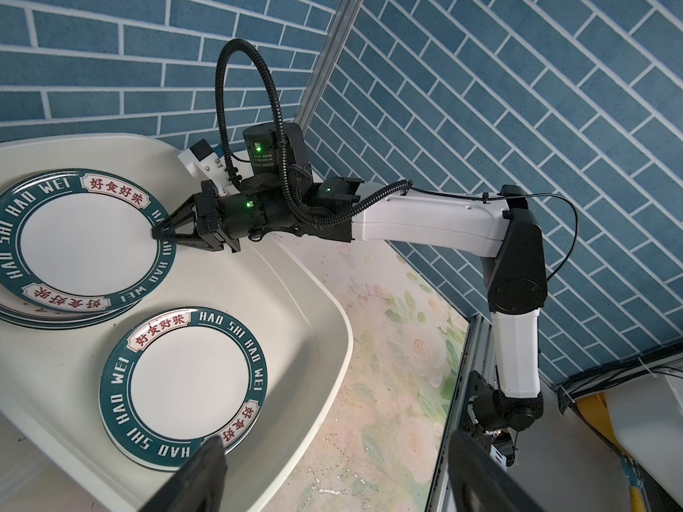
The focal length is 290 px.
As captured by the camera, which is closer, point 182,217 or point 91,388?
point 91,388

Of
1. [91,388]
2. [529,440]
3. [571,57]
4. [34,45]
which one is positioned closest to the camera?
[91,388]

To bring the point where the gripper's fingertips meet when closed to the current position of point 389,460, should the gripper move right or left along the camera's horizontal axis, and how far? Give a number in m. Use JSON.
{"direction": "right", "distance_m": 0.079}

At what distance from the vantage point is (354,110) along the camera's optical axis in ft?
2.62

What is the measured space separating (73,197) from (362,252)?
0.53m

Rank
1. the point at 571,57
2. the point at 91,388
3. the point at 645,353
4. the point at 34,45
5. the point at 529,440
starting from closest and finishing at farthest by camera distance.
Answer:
1. the point at 91,388
2. the point at 34,45
3. the point at 571,57
4. the point at 529,440
5. the point at 645,353

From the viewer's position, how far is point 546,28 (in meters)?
0.57

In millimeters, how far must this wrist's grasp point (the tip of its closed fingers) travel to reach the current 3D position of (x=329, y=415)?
379

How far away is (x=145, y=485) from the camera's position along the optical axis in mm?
271

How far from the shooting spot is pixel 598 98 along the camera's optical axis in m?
0.57

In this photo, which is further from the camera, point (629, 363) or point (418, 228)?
point (629, 363)

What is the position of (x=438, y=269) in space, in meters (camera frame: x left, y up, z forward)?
(-0.280, -0.043, 0.840)

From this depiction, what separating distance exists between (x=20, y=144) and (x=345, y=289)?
0.51 metres

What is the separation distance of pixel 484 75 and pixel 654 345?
0.68 meters

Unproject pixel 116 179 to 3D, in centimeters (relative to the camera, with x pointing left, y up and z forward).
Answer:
(30.4, 9.5, 39.0)

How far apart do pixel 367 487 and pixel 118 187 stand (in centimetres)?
52.4

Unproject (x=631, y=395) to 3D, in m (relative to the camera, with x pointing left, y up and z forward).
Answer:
(-0.689, -0.309, 0.672)

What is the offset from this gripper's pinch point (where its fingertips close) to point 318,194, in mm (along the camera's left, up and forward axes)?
(27, 127, 271)

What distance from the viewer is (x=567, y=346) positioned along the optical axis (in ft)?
2.45

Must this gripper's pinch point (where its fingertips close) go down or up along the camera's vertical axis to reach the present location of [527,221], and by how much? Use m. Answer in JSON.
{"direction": "up", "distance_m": 0.090}

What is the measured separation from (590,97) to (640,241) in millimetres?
292

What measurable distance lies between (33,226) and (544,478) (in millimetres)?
950

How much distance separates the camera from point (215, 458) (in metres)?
0.08

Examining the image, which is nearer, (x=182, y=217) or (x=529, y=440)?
(x=182, y=217)

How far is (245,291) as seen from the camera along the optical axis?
1.549 feet

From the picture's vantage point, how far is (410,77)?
70.6 cm

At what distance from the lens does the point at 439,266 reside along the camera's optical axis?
0.84 meters
